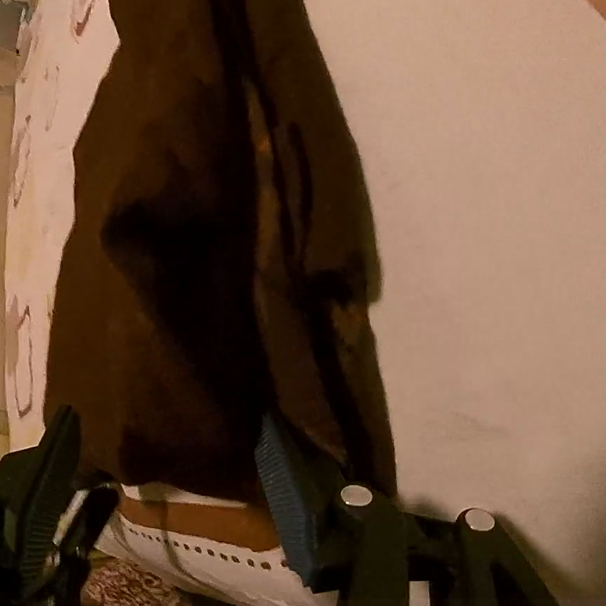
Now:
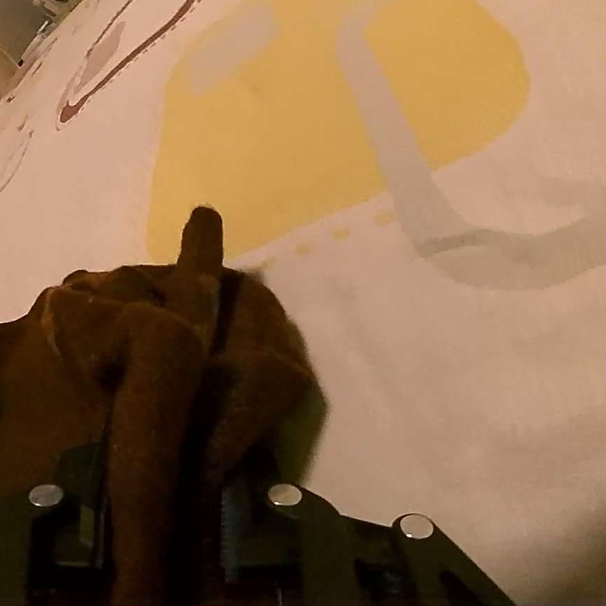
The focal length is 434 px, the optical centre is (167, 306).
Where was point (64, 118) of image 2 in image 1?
[79, 33]
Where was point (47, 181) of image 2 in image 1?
[86, 65]
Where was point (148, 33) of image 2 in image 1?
out of view
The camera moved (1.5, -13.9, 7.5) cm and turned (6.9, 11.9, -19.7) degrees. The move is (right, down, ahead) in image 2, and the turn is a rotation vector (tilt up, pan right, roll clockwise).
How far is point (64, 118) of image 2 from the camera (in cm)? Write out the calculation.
Same point in image 1: (79, 33)
Lens distortion: too large to triangulate
Depth by eye ≈ 43.6 cm
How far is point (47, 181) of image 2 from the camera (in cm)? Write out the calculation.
Same point in image 1: (86, 65)
Lens distortion: too large to triangulate
Depth by eye ≈ 36.6 cm
